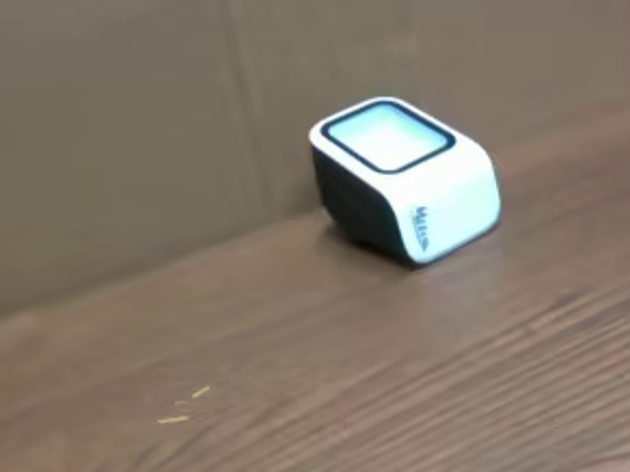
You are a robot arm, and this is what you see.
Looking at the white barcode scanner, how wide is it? I'd put it at 4.4 inches.
